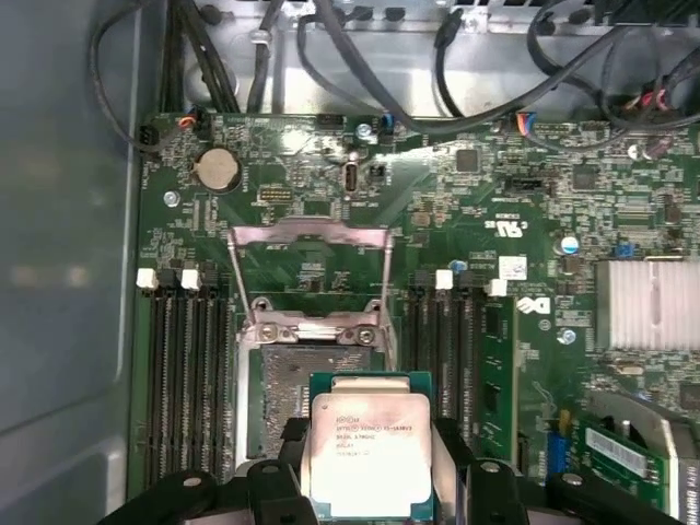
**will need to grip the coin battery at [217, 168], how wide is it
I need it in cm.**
Roughly 2.4 cm.

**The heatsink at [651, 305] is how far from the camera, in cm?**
That's 19.9 cm.

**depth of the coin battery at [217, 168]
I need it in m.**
Around 0.209 m.

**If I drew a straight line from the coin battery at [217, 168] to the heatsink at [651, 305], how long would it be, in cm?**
roughly 21.5 cm

